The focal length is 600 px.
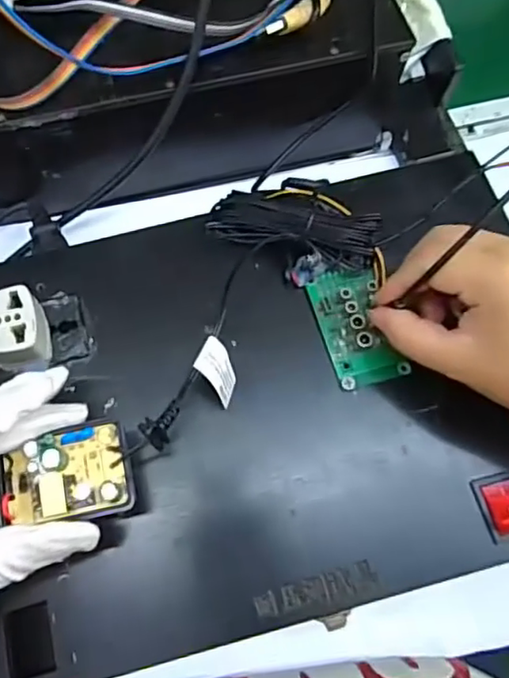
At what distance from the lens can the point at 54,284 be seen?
13.52 inches

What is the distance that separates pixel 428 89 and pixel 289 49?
0.159 metres

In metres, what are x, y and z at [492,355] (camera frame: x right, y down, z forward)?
(0.104, 0.006, 0.286)

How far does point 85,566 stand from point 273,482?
10.5cm

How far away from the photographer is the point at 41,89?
0.316 meters

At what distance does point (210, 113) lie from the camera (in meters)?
0.370

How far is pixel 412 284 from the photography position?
0.297 m

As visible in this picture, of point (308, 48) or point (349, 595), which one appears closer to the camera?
point (349, 595)

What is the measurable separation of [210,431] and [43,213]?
18.7cm

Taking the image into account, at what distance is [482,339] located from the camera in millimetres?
285

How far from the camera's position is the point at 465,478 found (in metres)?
0.333

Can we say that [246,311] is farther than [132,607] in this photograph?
Yes

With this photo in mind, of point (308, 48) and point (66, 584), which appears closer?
point (66, 584)

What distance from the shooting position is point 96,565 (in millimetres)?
306

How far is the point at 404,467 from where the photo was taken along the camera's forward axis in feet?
1.087

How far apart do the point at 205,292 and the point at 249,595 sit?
0.159 meters

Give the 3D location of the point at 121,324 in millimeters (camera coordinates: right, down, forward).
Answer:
(-80, -9, 338)

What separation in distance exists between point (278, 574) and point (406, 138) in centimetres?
31.8

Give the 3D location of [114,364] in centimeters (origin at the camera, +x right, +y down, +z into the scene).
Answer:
(-8.2, 1.3, 33.2)

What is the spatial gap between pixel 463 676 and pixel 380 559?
67 millimetres

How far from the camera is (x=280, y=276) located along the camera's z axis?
1.160 feet
